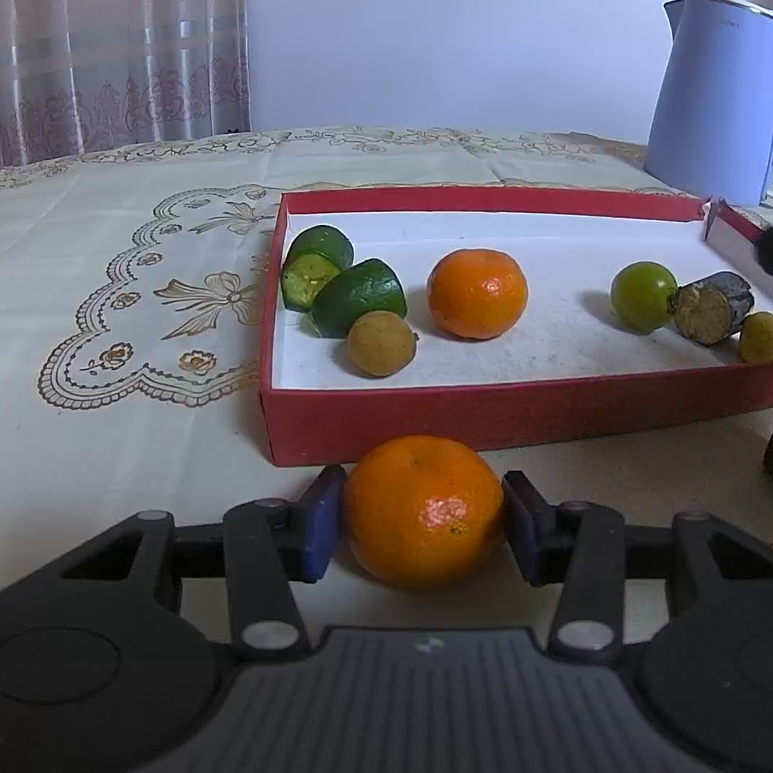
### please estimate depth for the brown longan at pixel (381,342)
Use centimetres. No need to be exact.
21cm

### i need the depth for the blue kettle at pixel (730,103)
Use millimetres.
457mm

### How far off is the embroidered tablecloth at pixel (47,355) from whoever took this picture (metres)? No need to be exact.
0.21m

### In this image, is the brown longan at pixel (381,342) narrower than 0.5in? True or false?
false

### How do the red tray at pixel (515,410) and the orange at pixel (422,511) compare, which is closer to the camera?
the orange

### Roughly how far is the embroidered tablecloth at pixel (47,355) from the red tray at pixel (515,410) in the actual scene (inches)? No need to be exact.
9in

